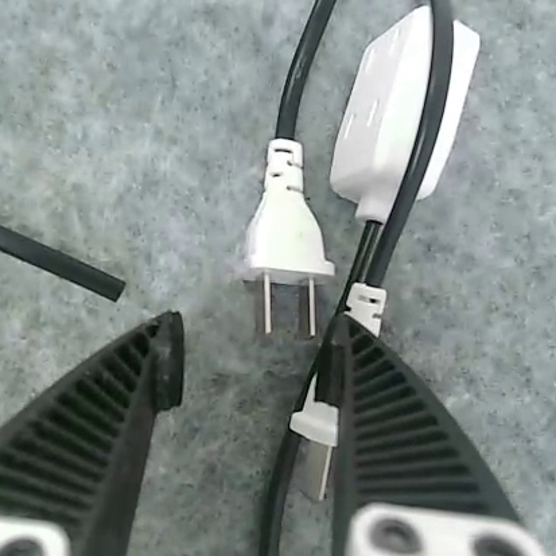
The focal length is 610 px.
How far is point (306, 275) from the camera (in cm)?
14.9
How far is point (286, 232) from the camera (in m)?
0.150
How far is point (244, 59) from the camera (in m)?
0.166
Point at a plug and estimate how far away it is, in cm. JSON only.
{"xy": [288, 237], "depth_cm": 14.9}
